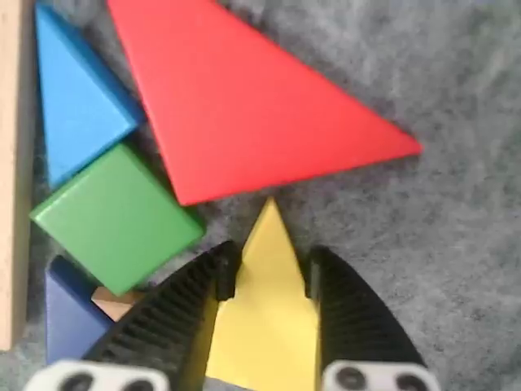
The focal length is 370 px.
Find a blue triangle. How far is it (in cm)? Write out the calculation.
Pixel: (77, 97)
Endpoints: (41, 96), (123, 89)
Span in pixels = √((123 - 41)² + (96 - 89)²) = 82 px
Real span ≈ 2.0 cm
Distance from the camera = focal length · real span / span in pixels = 370 · 2.0 / 82 = 9.0 cm
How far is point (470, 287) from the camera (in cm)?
12.1
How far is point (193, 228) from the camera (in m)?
0.103
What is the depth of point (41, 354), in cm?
13.6
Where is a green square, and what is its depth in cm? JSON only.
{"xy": [115, 216], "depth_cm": 10.2}
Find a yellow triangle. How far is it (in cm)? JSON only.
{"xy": [264, 326], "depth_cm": 12.3}
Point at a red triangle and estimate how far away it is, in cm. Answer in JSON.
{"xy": [243, 106], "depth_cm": 8.8}
